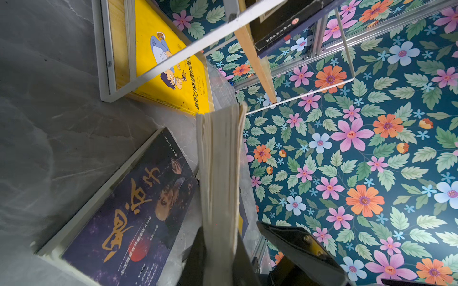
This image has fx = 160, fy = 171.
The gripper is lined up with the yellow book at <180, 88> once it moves 7.3 cm left and 3.9 cm up.
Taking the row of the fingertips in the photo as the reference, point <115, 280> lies below it.
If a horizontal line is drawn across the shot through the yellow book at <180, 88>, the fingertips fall below it.
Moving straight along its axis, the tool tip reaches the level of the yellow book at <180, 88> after 26.3 cm.
